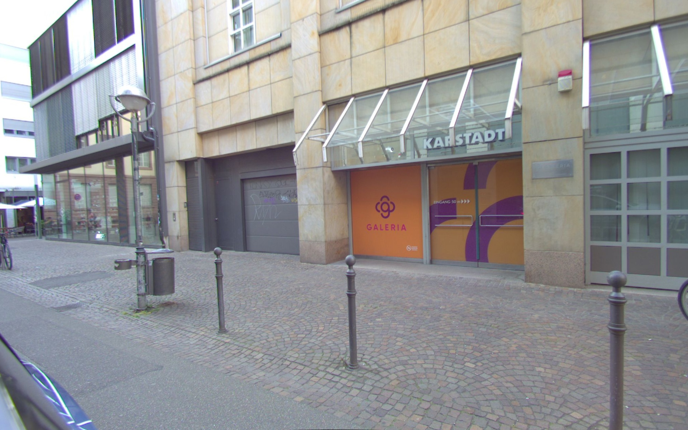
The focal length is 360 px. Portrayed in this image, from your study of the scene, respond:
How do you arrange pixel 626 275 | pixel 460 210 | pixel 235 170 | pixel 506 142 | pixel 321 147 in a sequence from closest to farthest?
pixel 626 275, pixel 506 142, pixel 460 210, pixel 321 147, pixel 235 170

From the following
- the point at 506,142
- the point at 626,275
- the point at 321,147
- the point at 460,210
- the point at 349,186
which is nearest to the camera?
the point at 626,275

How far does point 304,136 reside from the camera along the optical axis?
26.2ft

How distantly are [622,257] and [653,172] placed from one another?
1.35 m

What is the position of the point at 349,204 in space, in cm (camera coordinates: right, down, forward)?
(29, -23, 939)

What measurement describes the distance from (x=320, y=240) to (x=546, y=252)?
480 centimetres

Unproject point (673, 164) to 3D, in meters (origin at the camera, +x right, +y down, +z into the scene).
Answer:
(4.97, -0.71, 5.31)

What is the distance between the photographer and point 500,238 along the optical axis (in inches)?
288

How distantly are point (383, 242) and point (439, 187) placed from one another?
192 cm

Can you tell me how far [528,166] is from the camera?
20.8 ft

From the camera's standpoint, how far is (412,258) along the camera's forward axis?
8.51 m

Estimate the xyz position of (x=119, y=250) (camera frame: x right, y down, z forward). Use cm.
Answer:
(-854, 140, 1391)

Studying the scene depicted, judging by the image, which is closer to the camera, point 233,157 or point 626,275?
point 626,275

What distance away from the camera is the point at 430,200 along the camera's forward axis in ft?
26.5

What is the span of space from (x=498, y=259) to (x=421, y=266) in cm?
165

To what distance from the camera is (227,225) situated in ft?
38.9

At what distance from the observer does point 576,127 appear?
18.5 ft

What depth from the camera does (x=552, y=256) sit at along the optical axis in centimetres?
589

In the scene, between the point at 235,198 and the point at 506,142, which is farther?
the point at 235,198

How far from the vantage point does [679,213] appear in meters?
5.33

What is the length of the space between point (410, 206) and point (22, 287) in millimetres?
9185

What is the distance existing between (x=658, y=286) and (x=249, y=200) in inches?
388

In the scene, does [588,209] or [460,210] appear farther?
[460,210]
